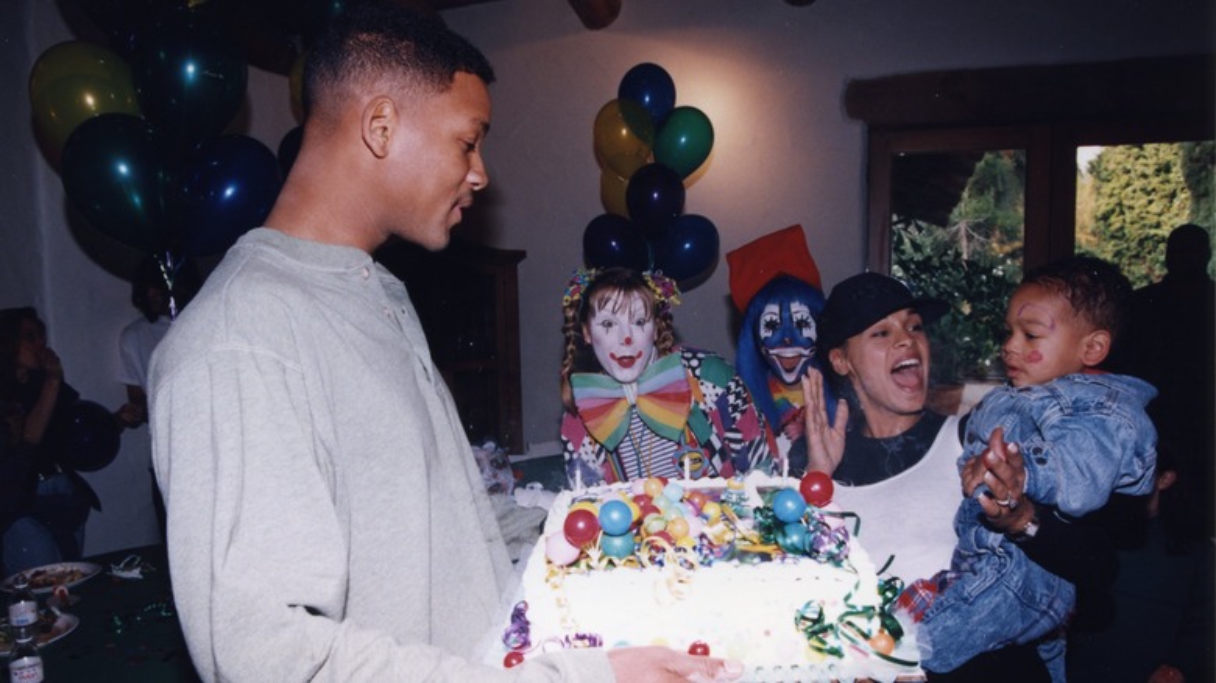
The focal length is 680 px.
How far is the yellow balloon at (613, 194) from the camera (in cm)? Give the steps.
Edge pixels: (610, 170), (610, 213)
Actual size ~ 29.4 cm
Size in the image = 213 - 170 = 43 px
Distance = focal length * actual size / size in the image = 680 * 29.4 / 43 = 464.9 cm
